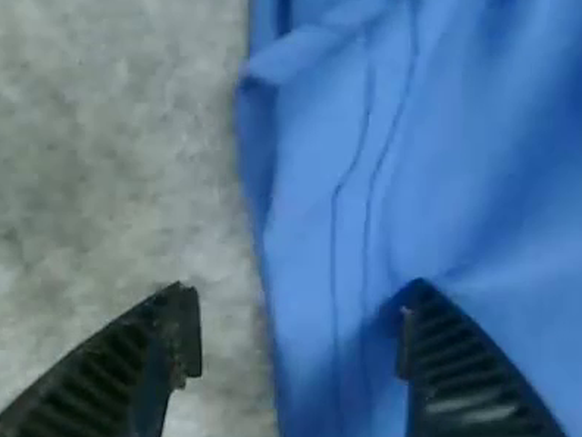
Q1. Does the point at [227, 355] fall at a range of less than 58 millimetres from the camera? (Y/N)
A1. N

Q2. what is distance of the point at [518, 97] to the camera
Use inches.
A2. Approximately 4.0 inches

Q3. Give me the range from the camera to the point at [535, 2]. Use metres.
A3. Approximately 0.092 metres

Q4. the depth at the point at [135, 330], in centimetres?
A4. Approximately 11.1 centimetres

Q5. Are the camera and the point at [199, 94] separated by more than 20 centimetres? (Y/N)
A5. N

